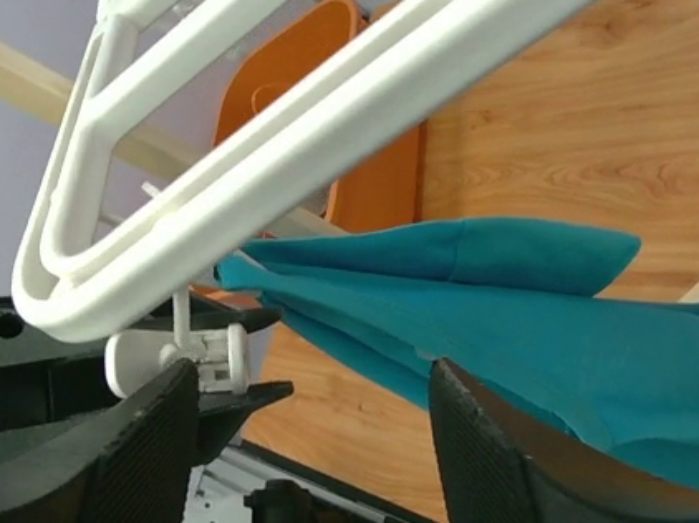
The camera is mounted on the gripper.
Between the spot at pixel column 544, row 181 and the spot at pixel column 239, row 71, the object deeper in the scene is the spot at pixel column 239, row 71.
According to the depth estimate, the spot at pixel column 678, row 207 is 57.3 cm from the camera.
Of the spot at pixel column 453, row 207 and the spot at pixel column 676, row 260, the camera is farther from the spot at pixel column 453, row 207.
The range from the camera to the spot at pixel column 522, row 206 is 69.0 cm.
